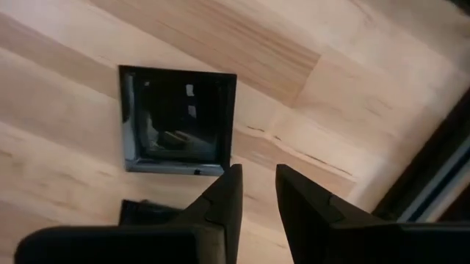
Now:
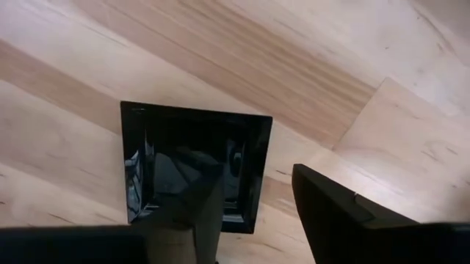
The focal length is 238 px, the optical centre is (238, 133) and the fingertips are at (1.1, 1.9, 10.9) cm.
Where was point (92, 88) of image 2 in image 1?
[93, 60]
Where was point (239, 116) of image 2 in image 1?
[211, 77]
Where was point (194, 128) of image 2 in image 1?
[177, 88]
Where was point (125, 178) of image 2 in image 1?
[122, 137]
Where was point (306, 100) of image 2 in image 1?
[265, 66]
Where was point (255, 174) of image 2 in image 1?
[226, 128]
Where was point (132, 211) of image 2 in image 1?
[129, 163]
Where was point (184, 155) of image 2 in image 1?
[169, 114]
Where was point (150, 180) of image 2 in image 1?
[143, 135]
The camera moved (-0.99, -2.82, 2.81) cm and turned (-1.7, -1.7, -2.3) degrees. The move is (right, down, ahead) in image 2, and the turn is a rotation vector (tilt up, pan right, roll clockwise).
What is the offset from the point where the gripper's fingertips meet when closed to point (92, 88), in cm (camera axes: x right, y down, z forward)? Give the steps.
In image 1: (93, 60)
Lens distortion: small
With the camera's turn undone = (93, 60) rotated by (1.7, 1.7, 2.3) degrees = (104, 48)
Parallax in y = 48 - 88 = -40 px
Pixels from centre = 48 - 133 = -85 px
Depth = (focal length * move down - pixels from centre * move ahead) / parallax = (238 * (-2.82) - (-85) * 2.81) / (-40) = (-671.16 - (-238.85)) / (-40) = -432.31 / (-40) = 10.8 cm
Right of the camera = (x - centre x) * depth / focal length = (92 - 238) * 10.8 / 238 = -6.6 cm
Down from the camera = (y - centre y) * depth / focal length = (88 - 133) * 10.8 / 238 = -2.0 cm
Offset = (right, down, depth) - fingertips = (-6.6, -2.0, 10.8) - (1.1, 1.9, 10.9) = (-7.7, -3.9, -0.1) cm
Between the fingers? no
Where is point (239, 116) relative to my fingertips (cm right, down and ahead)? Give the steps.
In image 1: (211, 77)
Lens distortion: small
With the camera's turn undone = (211, 77) rotated by (1.7, 1.7, 2.3) degrees = (220, 69)
Parallax in y = 69 - 116 = -47 px
Pixels from centre = 69 - 133 = -64 px
Depth = (focal length * move down - pixels from centre * move ahead) / parallax = (238 * (-2.82) - (-64) * 2.81) / (-47) = (-671.16 - (-179.84)) / (-47) = -491.32 / (-47) = 10.5 cm
Right of the camera = (x - centre x) * depth / focal length = (239 - 238) * 10.5 / 238 = 0.0 cm
Down from the camera = (y - centre y) * depth / focal length = (116 - 133) * 10.5 / 238 = -0.8 cm
Offset = (right, down, depth) - fingertips = (0.0, -0.8, 10.5) - (1.1, 1.9, 10.9) = (-1.1, -2.7, -0.4) cm
Between the fingers? no
